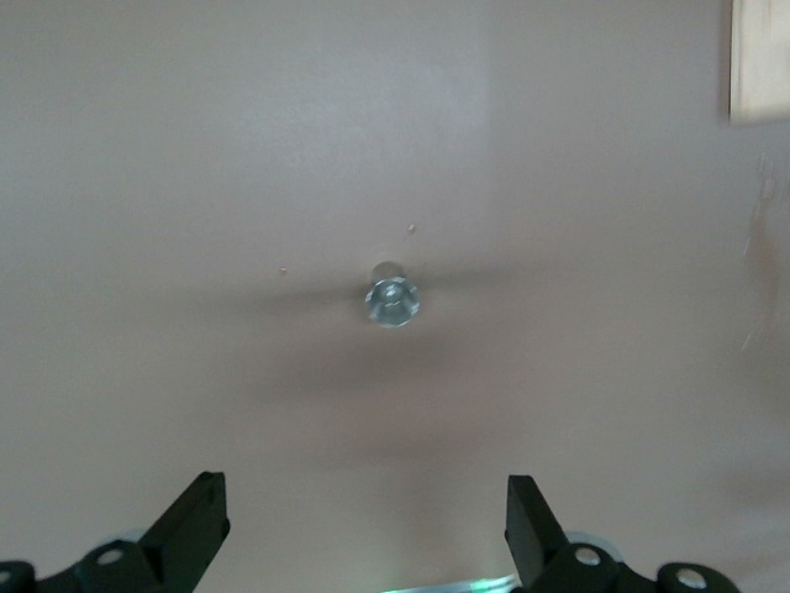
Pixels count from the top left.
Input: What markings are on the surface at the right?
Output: Brownish smear and pale scratches
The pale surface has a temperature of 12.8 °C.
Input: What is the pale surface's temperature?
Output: The pale surface's temperature is 12.8 °C.
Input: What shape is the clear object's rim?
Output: Round, slightly faceted
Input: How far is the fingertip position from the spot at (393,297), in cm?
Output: Distance is 40.3 centimetres.
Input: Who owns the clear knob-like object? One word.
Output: Unknown
